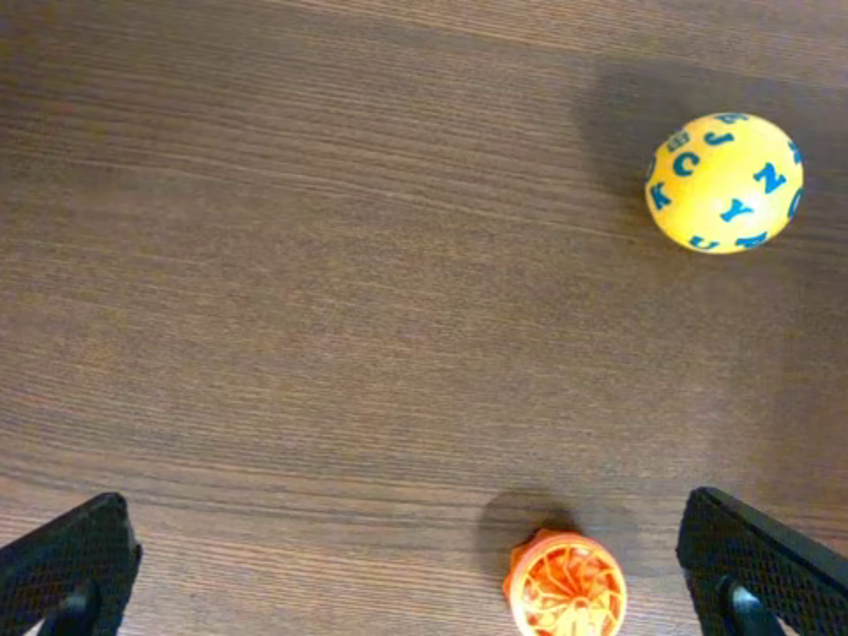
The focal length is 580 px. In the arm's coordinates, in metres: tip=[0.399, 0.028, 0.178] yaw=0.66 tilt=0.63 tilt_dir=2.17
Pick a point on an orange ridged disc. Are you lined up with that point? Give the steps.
Orange ridged disc: pixel (566, 585)
Spot straight below the gripper: (393, 454)
Gap right in the image ≈ 0.076 m
Gap up in the image ≈ -0.054 m
Image right, in the arm's axes = (cos(yaw), sin(yaw)) = (cos(0.66), sin(0.66)) = (0.790, 0.613)
Image up, in the arm's axes = (-sin(yaw), cos(yaw)) = (-0.613, 0.790)
Move = gap right · image right + gap up · image up = 0.076 · (0.790, 0.613) + (-0.054) · (-0.613, 0.790) = (0.093, 0.004) m
New position = tip + move = (0.399, 0.028) + (0.093, 0.004) = (0.492, 0.032) m
Length of the move = √(0.093² + 0.004²) = 0.093 m
Lined up (within 0.02 m)? 0.093 ≥ 0.02, so no
